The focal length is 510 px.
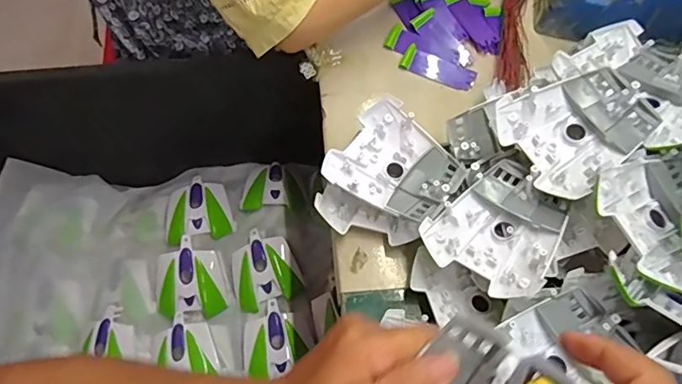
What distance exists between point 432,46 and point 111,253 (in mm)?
521

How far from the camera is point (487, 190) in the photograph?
0.43 m

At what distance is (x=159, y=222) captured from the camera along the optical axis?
2.480 ft

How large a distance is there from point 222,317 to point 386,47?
0.40 metres

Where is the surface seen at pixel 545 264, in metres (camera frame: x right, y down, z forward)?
(0.153, 0.054, 0.381)

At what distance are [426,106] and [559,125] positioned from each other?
14.6 cm

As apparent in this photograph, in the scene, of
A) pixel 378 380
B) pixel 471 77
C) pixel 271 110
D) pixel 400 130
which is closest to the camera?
pixel 378 380

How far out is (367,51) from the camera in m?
0.56

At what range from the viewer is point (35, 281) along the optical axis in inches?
27.17

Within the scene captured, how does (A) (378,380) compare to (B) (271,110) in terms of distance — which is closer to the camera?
(A) (378,380)

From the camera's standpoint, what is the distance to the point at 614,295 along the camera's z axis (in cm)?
40.8

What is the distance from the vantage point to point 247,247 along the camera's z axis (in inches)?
27.57

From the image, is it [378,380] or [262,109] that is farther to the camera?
[262,109]

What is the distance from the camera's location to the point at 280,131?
77.9 cm

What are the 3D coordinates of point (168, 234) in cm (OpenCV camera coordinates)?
(-24.7, 6.1, 72.8)

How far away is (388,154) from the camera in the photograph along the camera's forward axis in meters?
0.47

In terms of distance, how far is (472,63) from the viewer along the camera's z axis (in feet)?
1.80

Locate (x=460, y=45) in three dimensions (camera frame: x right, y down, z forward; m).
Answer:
(0.131, -0.160, 0.553)

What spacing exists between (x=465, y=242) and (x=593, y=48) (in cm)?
23.1

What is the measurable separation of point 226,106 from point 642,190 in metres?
0.53

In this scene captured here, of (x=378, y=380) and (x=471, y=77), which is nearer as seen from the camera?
(x=378, y=380)

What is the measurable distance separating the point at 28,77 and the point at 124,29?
5.08 inches

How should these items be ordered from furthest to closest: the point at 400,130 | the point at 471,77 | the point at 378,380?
1. the point at 471,77
2. the point at 400,130
3. the point at 378,380
